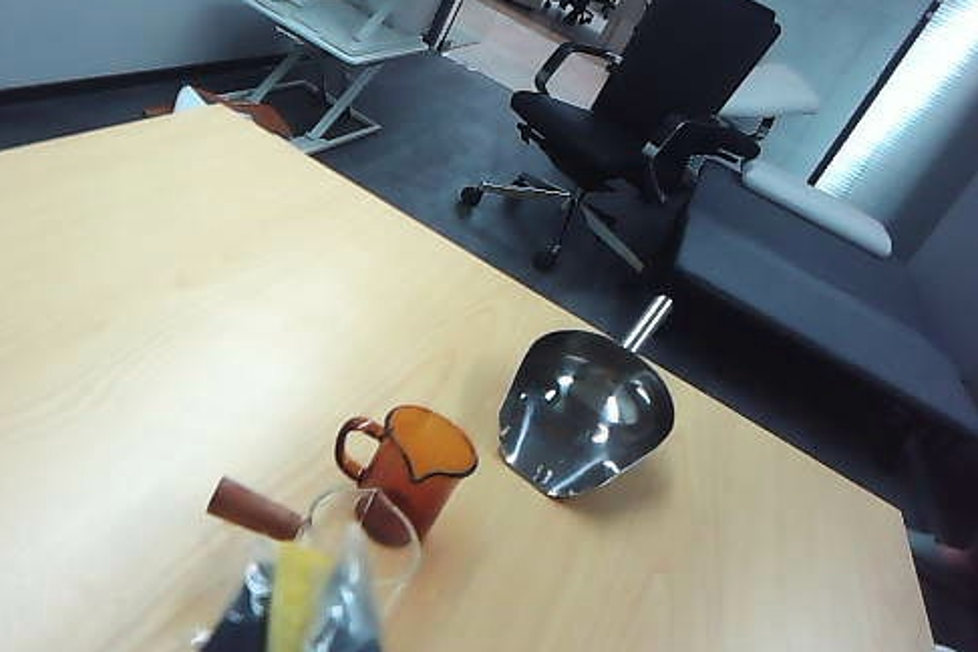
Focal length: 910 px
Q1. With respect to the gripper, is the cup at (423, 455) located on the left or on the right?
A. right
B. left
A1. A.

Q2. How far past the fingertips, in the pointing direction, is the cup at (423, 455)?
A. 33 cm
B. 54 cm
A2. A.

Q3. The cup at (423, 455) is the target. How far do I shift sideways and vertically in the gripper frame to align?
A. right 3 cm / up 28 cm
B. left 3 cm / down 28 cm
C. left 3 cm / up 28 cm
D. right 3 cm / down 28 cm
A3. D.

